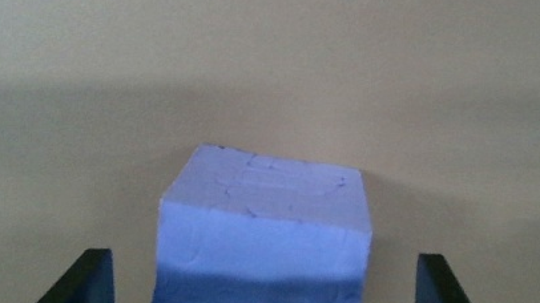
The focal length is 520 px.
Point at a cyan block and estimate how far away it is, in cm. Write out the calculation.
Position in the image: (265, 234)
Opposite edges: (157, 266), (360, 291)
Size in the image = sqrt((360 - 157)^2 + (291 - 266)^2) = 205 px
Real size ≈ 5.6 cm
Depth = focal length * real size / size in the image = 520 * 5.6 / 205 = 14.2 cm
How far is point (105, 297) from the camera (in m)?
0.145
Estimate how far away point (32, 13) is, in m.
0.188
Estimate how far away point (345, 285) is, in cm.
13.9
